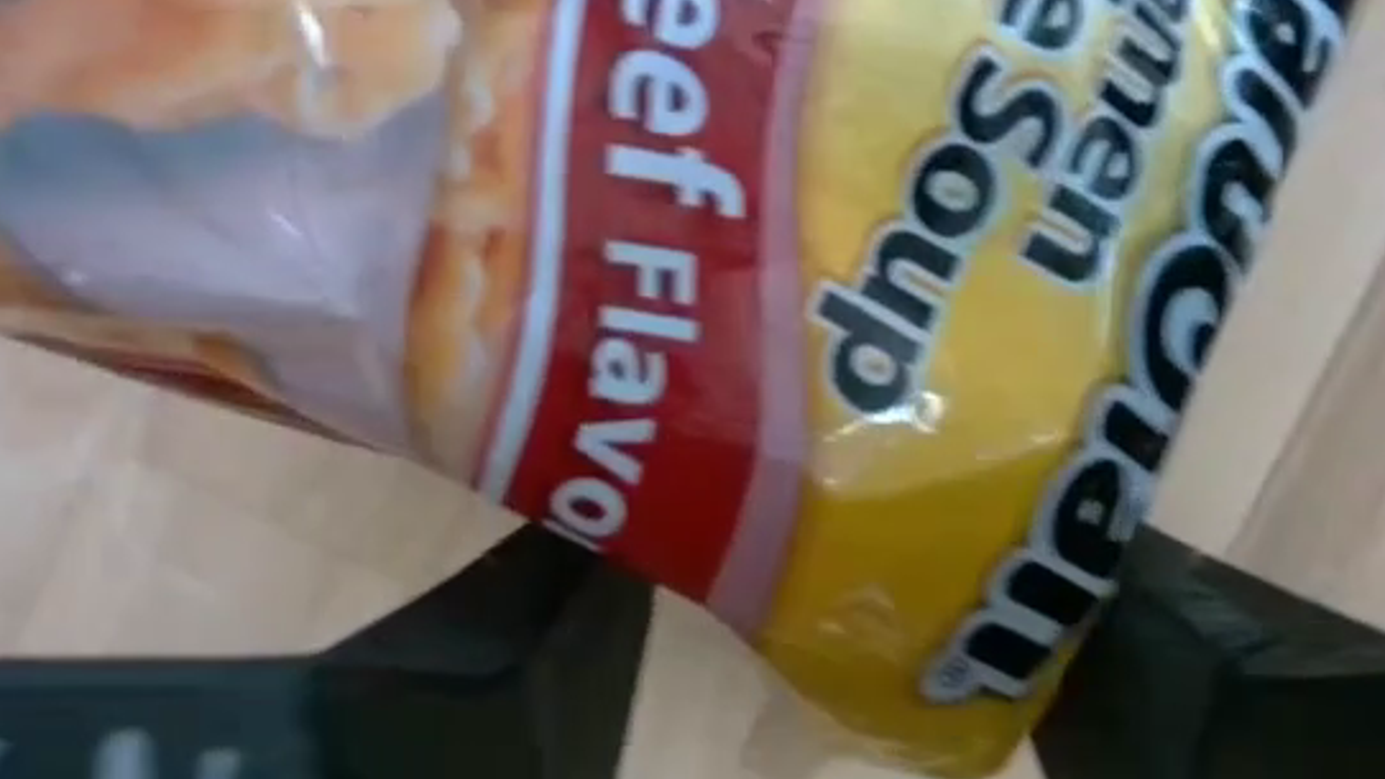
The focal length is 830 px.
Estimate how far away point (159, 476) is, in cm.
11.0
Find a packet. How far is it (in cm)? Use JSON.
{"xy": [698, 205], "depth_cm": 5.6}
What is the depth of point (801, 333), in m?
0.057
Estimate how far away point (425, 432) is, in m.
0.061
